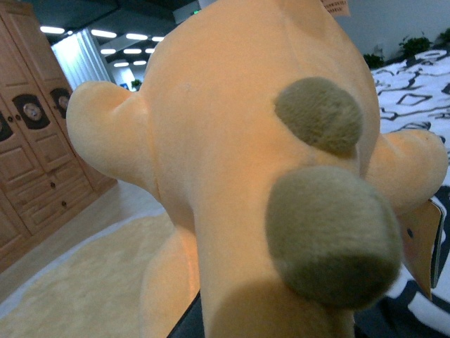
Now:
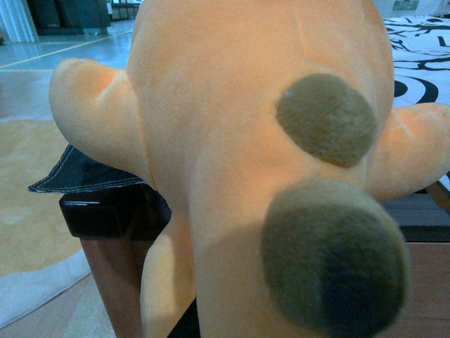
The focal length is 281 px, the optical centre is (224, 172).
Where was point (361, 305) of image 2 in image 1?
on the gripper
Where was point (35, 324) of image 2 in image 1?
out of view
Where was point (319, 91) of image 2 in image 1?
moved
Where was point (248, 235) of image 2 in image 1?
moved
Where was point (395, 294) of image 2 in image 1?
on the gripper
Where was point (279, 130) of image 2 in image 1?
moved
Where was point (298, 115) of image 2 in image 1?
moved
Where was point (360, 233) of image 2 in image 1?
on the gripper
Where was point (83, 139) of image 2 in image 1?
moved
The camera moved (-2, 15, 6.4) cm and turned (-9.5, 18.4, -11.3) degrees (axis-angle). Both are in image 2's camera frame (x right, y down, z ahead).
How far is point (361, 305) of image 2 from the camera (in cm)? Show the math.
Same point in image 1: it moves with the camera, so can't triangulate
Depth ≈ 4.3 cm
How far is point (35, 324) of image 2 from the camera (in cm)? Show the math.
Same point in image 1: out of view, so can't triangulate
Depth ≈ 62.6 cm
